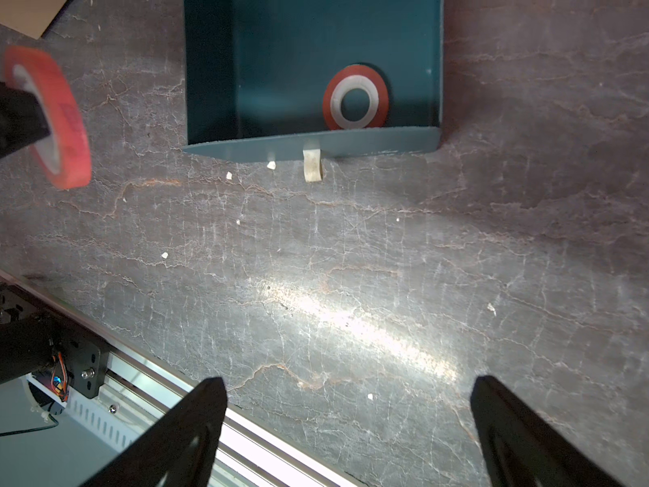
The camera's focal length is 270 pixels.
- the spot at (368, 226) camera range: 233 millimeters.
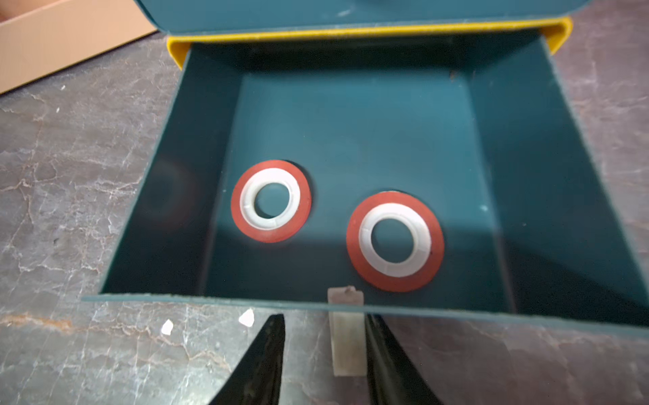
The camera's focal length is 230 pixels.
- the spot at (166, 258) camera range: 114 millimeters.
